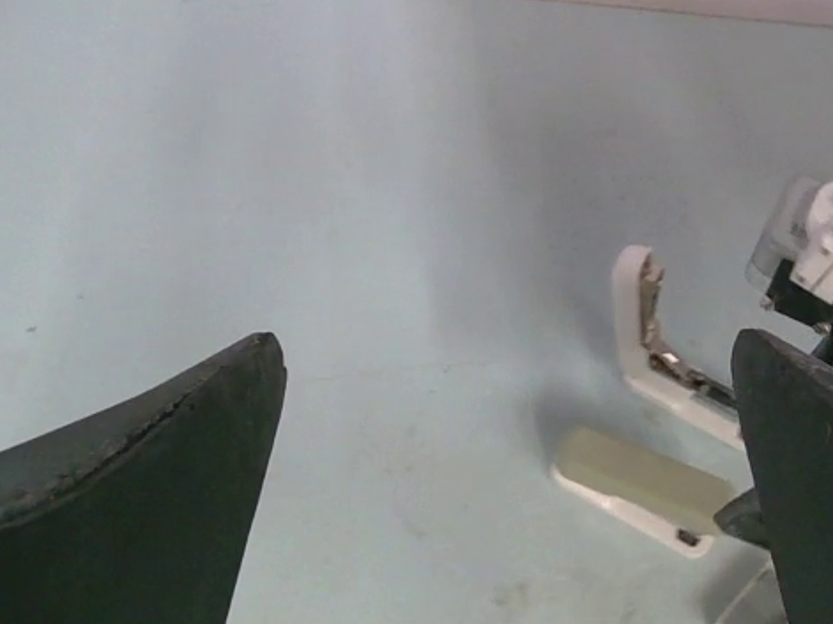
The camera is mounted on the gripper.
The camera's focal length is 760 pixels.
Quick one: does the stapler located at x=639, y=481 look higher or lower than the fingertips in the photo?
In the photo, the stapler located at x=639, y=481 appears lower than the fingertips.

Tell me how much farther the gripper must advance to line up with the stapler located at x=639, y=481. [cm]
It's 9.5 cm.

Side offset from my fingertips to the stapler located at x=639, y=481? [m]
0.071 m right.

